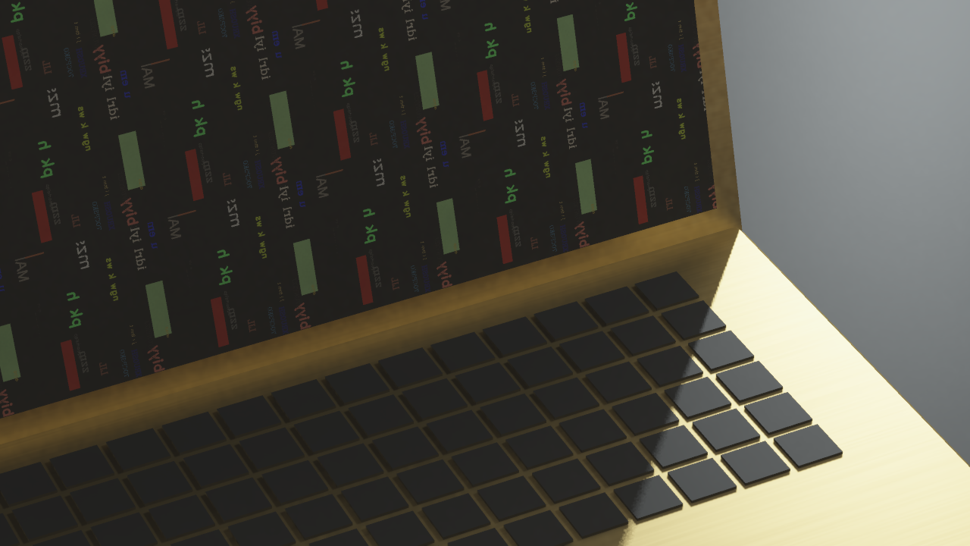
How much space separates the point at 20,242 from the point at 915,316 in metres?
0.30

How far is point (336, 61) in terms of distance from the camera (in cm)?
108.0

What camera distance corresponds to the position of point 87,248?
41.86 inches

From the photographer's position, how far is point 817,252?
3.836 feet

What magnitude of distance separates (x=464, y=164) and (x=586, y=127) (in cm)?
4.5

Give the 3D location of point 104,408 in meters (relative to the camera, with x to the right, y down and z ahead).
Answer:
(-0.123, 0.044, 1.083)

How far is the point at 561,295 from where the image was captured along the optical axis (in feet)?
3.71

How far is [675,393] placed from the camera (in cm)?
108.4

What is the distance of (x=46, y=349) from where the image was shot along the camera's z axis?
1.07 m

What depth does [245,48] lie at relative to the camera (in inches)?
41.94

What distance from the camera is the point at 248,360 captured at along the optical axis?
3.607 feet

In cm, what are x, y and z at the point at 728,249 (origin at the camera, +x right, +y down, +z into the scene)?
(8.4, -0.8, 115.1)

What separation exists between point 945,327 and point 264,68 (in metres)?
0.25

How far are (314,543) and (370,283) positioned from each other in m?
0.12

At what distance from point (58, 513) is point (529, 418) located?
0.15m

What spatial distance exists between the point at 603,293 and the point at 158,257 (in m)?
0.15

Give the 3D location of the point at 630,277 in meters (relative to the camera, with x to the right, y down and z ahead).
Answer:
(0.049, 0.001, 1.139)

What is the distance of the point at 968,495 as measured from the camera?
1039mm
